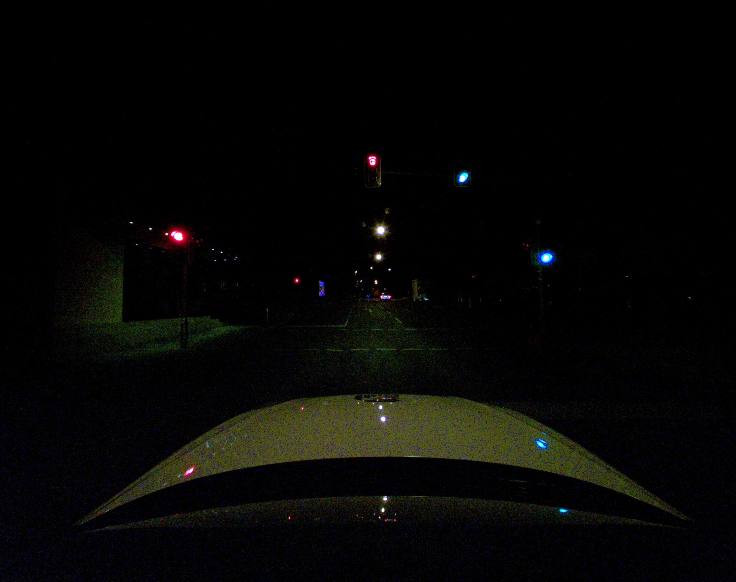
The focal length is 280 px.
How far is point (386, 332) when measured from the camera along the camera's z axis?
34.5ft

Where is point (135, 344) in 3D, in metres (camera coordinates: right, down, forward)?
(-6.62, 1.53, 7.66)

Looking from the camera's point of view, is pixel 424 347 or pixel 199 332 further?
pixel 199 332

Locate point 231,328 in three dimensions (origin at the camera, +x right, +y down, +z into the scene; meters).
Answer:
(-5.86, 1.59, 11.40)

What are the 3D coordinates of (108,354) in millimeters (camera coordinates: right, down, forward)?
(-6417, 1555, 6675)

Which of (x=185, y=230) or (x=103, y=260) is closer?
(x=103, y=260)

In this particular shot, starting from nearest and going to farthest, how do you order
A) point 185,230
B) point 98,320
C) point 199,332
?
point 98,320
point 185,230
point 199,332

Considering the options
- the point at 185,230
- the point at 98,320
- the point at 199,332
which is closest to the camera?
the point at 98,320

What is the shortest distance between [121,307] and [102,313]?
1.63 feet

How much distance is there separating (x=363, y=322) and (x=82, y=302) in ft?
32.2

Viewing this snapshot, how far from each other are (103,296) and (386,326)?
9196mm

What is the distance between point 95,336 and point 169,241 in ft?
10.9

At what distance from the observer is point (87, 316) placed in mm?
6449

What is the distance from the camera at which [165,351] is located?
721 cm

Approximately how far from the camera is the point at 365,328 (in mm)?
11508

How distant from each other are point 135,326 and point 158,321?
2.73 feet

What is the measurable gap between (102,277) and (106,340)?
1.53m

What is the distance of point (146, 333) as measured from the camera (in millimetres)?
8062

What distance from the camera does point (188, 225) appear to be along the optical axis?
926 centimetres

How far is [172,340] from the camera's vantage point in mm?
8711

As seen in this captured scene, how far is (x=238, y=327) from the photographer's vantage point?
38.0 ft

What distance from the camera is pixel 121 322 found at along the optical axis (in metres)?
7.30
